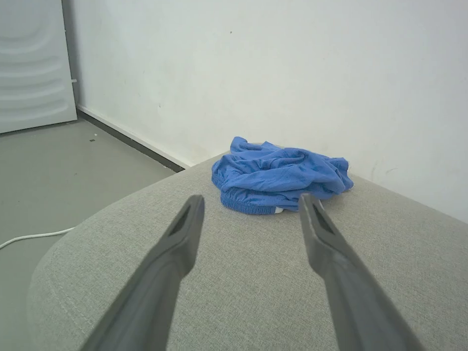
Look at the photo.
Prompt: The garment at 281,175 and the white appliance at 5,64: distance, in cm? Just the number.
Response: 141

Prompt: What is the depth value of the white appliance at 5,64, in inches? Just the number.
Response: 40

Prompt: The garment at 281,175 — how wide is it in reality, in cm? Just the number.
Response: 10

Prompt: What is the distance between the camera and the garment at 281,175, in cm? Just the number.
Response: 33

